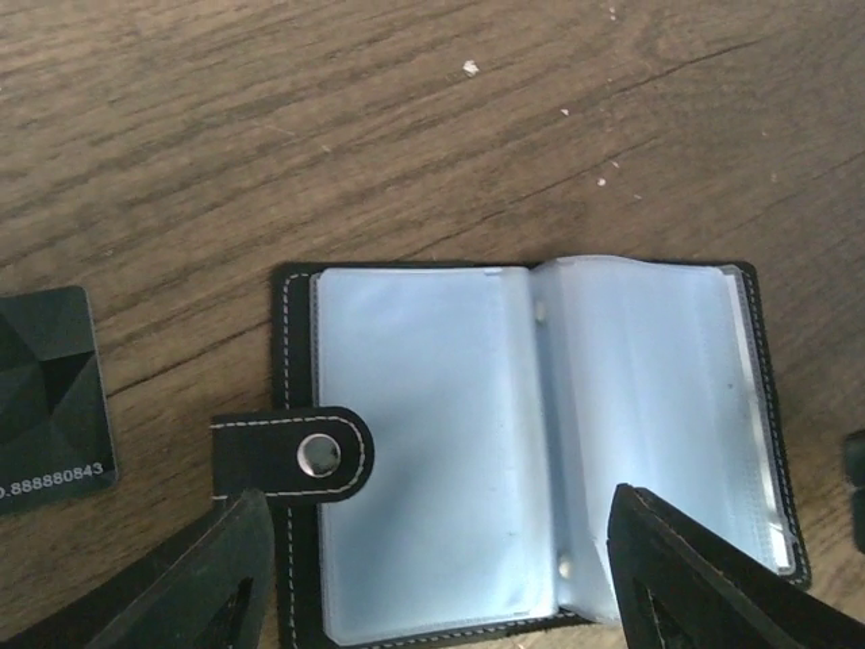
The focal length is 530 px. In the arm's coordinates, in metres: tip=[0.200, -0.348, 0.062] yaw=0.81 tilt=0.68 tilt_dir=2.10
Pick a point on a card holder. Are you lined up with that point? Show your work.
Card holder: at (326, 587)
Where the gripper would land if it went straight down: (407, 500)
Gap right in the picture ≈ -0.020 m
Gap up in the picture ≈ -0.021 m
Picture right, in the arm's axes = (cos(yaw), sin(yaw)) = (cos(0.81), sin(0.81)) = (0.689, 0.724)
Picture up, in the arm's axes = (-sin(yaw), cos(yaw)) = (-0.724, 0.689)
Move = gap right × picture right + gap up × picture up = -0.020 × (0.689, 0.724) + (-0.021) × (-0.724, 0.689) = (0.001, -0.029) m
Goal = tip + move = (0.200, -0.348) + (0.001, -0.029) = (0.201, -0.377) m
Distance to move = √(0.001² + (-0.029)²) = 0.029 m
Lined up (within 0.02 m)? 0.029 ≥ 0.02, so no
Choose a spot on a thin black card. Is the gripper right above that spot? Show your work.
Thin black card: at (56, 433)
Where the gripper would land if it went straight down: (407, 500)
Gap right in the picture ≈ -0.087 m
Gap up in the picture ≈ 0.016 m
Picture right, in the arm's axes = (cos(yaw), sin(yaw)) = (cos(0.81), sin(0.81)) = (0.689, 0.724)
Picture up, in the arm's axes = (-sin(yaw), cos(yaw)) = (-0.724, 0.689)
Move = gap right × picture right + gap up × picture up = -0.087 × (0.689, 0.724) + 0.016 × (-0.724, 0.689) = (-0.072, -0.052) m
Goal = tip + move = (0.200, -0.348) + (-0.072, -0.052) = (0.128, -0.400) m
Distance to move = √((-0.072)² + (-0.052)²) = 0.089 m
Lined up (within 0.02 m)? 0.089 ≥ 0.02, so no
